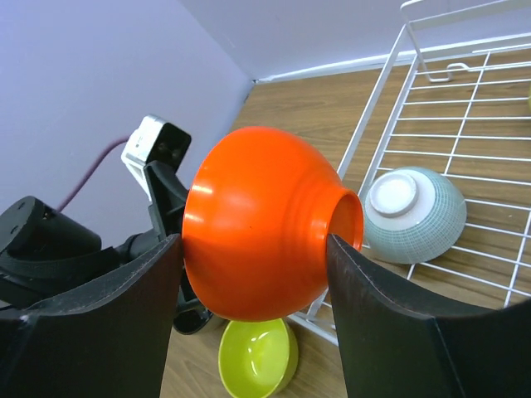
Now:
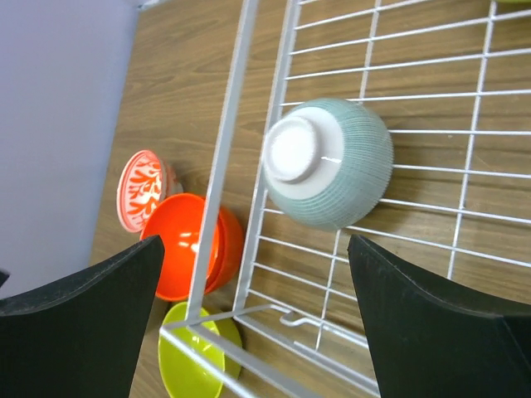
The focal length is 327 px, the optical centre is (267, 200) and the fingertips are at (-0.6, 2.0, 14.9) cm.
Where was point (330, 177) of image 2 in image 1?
[420, 217]
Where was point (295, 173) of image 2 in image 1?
[394, 209]
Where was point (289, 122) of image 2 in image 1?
[395, 175]
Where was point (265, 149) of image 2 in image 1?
[372, 190]
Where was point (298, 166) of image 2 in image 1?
[397, 205]
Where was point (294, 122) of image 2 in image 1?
[399, 175]
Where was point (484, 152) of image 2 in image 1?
out of view
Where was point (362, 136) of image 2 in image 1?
[448, 195]
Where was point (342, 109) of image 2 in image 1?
[434, 175]
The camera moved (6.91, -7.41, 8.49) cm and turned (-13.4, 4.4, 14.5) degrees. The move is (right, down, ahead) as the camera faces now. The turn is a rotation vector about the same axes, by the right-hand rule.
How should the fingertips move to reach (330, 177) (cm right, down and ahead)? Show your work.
Same point in image 1: (420, 217)
Lens distortion: small
Corrected for the turn = (420, 217) rotated by (13.4, -4.4, -14.5) degrees = (384, 105)
Disparity in y = 105 − 177 = -72 px
Pixels from centre = 105 − 200 = -95 px
Depth = (focal length × move down − pixels from centre × move ahead) ÷ disparity = (327 × (-7.41) − (-95) × 8.49) ÷ (-72) = (-2423.07 − (-806.55)) ÷ (-72) = -1616.52 ÷ (-72) = 22.5 cm
Right of the camera = (x − centre x) × depth ÷ focal length = (330 − 267) × 22.5 ÷ 327 = 4.3 cm
Down from the camera = (y − centre y) × depth ÷ focal length = (177 − 200) × 22.5 ÷ 327 = -1.6 cm
From the fingertips = (right, down, depth) − fingertips = (4.3, -1.6, 22.5) − (-0.6, 2.0, 14.9) = (4.9, -3.6, 7.6) cm
Between the fingers? no
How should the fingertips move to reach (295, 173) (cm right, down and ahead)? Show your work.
Same point in image 1: (394, 209)
Lens distortion: small
Corrected for the turn = (394, 209) rotated by (13.4, -4.4, -14.5) degrees = (358, 104)
Disparity in y = 104 − 173 = -69 px
Pixels from centre = 104 − 200 = -96 px
Depth = (focal length × move down − pixels from centre × move ahead) ÷ disparity = (327 × (-7.41) − (-96) × 8.49) ÷ (-69) = (-2423.07 − (-815.04)) ÷ (-69) = -1608.03 ÷ (-69) = 23.3 cm
Right of the camera = (x − centre x) × depth ÷ focal length = (295 − 267) × 23.3 ÷ 327 = 2.0 cm
Down from the camera = (y − centre y) × depth ÷ focal length = (173 − 200) × 23.3 ÷ 327 = -1.9 cm
From the fingertips = (right, down, depth) − fingertips = (2.0, -1.9, 23.3) − (-0.6, 2.0, 14.9) = (2.6, -3.9, 8.4) cm
Between the fingers? no
